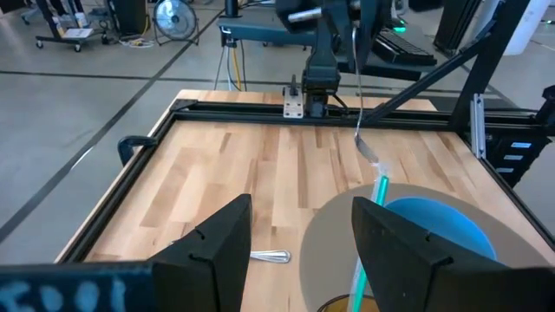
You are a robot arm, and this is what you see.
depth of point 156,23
Approx. 3605 millimeters.
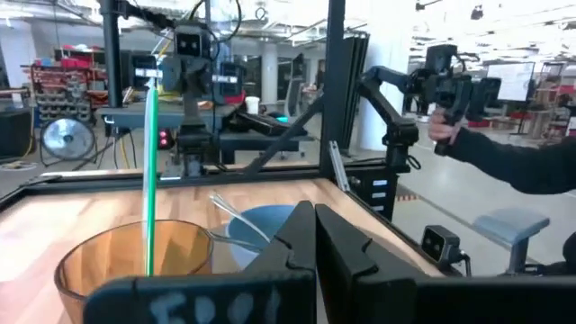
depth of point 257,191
Approx. 593 millimeters.
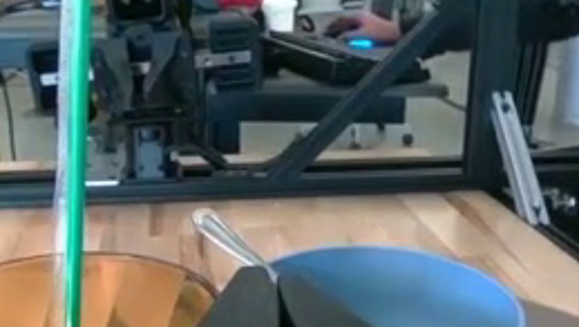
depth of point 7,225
Approx. 563 millimeters.
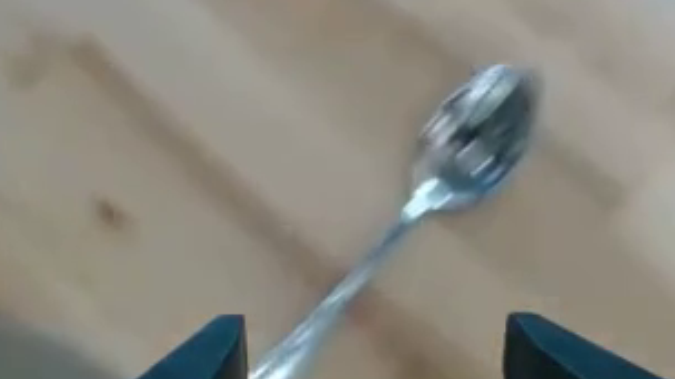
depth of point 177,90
Approx. 318 millimeters.
